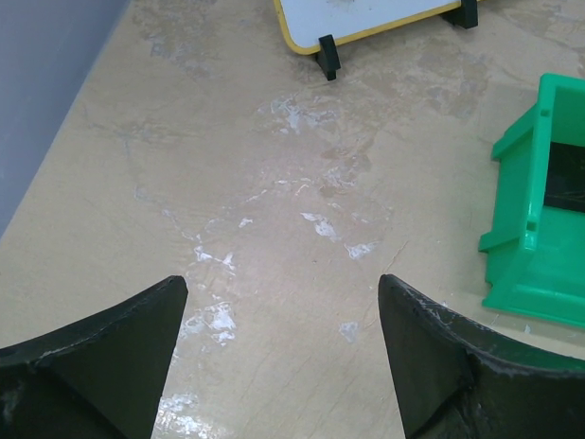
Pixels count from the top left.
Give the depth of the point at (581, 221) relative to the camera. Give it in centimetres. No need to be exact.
Its depth is about 32 centimetres.
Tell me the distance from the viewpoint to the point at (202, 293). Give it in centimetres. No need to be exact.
Somewhere near 33 centimetres.
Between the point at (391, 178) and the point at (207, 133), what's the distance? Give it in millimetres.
Around 185 millimetres, point to point.
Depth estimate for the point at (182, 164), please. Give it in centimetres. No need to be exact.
About 36 centimetres.
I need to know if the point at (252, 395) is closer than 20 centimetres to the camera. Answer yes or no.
No
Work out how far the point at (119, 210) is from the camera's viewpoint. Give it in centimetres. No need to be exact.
It's about 35 centimetres away.
